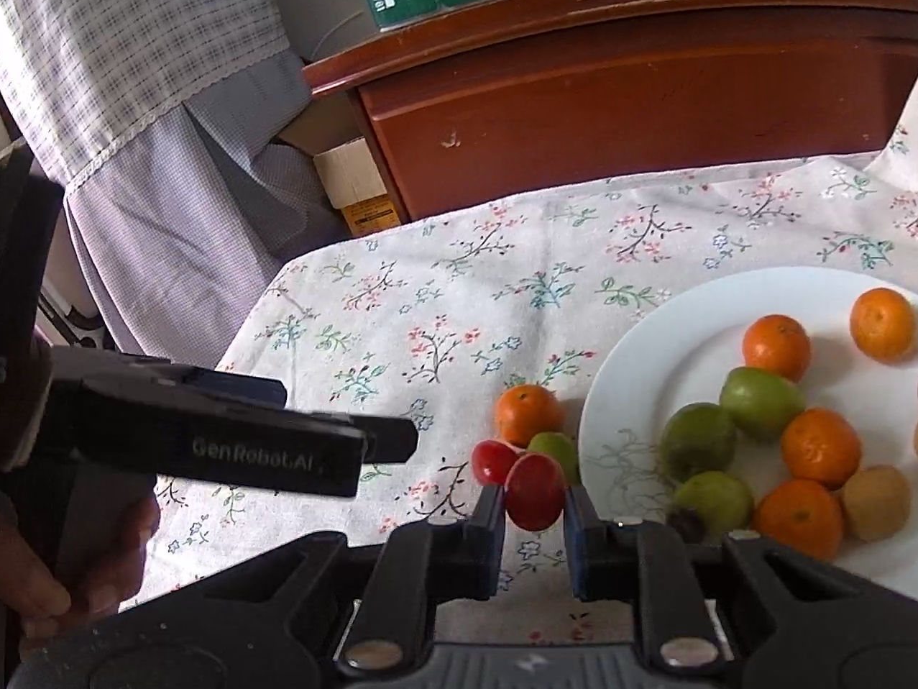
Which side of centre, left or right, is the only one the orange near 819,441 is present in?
Right
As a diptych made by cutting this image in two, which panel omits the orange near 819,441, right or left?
Left
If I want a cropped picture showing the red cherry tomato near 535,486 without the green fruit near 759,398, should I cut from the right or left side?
Right
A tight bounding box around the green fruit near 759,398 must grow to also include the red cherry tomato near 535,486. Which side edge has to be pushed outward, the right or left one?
Left
